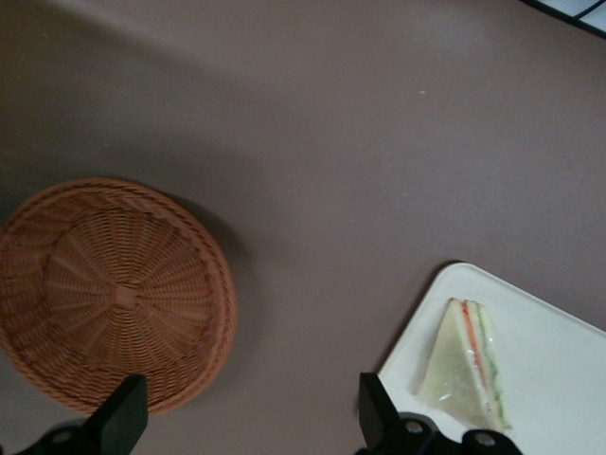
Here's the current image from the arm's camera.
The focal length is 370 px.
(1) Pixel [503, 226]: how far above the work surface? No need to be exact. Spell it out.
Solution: zero inches
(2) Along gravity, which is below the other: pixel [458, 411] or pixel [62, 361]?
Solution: pixel [458, 411]
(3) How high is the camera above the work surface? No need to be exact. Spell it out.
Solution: eighteen inches
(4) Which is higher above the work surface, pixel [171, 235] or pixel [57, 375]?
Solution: pixel [57, 375]
